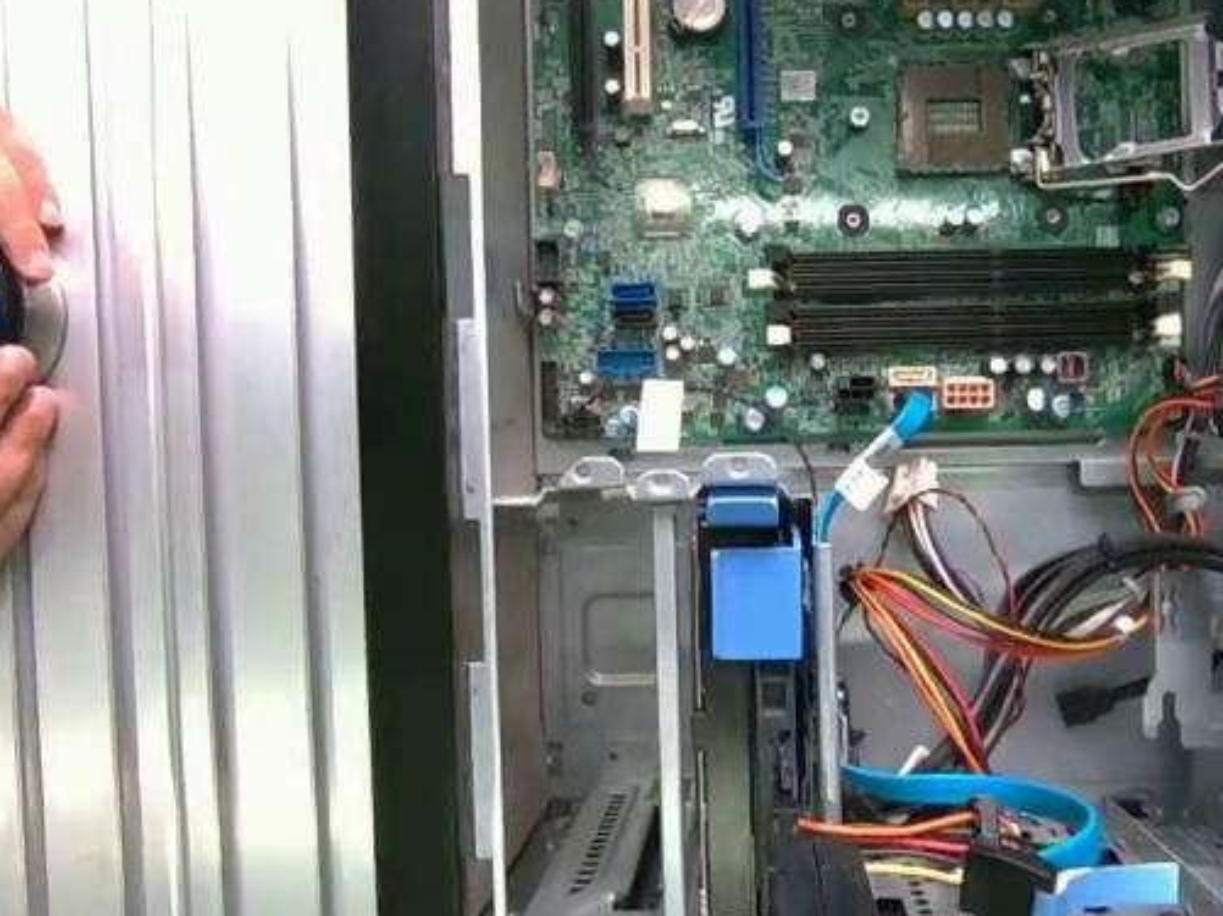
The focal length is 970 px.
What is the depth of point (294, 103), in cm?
37.9
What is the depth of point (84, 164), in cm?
37.9
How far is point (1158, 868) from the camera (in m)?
0.183
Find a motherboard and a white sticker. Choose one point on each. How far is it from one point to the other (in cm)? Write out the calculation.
Motherboard: at (821, 125), depth: about 36.0 cm
White sticker: at (660, 433), depth: about 30.1 cm
Gap in the image plane: about 13.2 cm
Depth gap = 36.0 - 30.1 = 5.9 cm
Total distance = sqrt(gap in the image plane^2 + depth gap^2) = sqrt(13.2^2 + 5.9^2) = 14.5 cm
